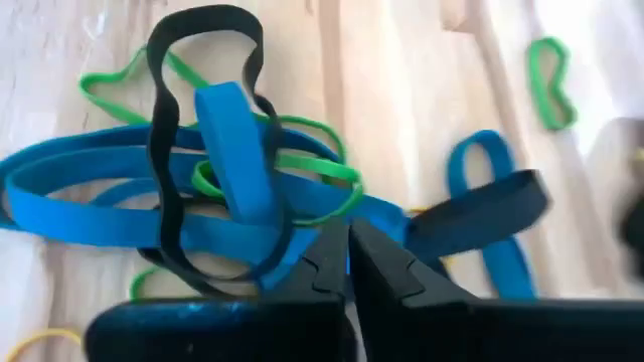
1. Which one is less deep in the scene, pixel (555, 71) or pixel (372, 282)? Reply in plain English.
Between pixel (555, 71) and pixel (372, 282), the lens is nearest to pixel (372, 282).
2. Need depth of pixel (99, 72) from the camera. Reply in plain English.
In this image, the depth of pixel (99, 72) is roughly 16.4 centimeters.
3. From the camera's point of view, which is nearer: pixel (624, 153) or pixel (418, 162)? Reply in plain English.
Between pixel (624, 153) and pixel (418, 162), the one more in the foreground is pixel (418, 162).
4. How much more depth does pixel (237, 202) have than pixel (296, 344)? Reply in plain English.
Measured from the camera, pixel (237, 202) sits behind pixel (296, 344) by 9.9 centimeters.
